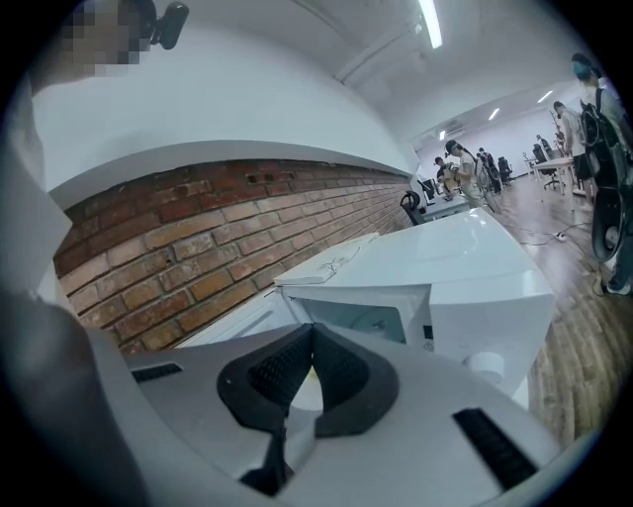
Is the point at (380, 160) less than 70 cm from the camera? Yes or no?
no
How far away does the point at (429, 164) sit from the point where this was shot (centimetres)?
282.3
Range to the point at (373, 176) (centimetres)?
129.8
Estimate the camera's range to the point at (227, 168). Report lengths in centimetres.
45.2
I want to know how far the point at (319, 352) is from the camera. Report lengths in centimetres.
9.3
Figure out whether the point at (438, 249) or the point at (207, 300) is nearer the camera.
point at (438, 249)
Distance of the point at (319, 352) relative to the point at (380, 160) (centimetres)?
147.8
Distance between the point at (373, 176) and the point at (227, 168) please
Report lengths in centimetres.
127.3
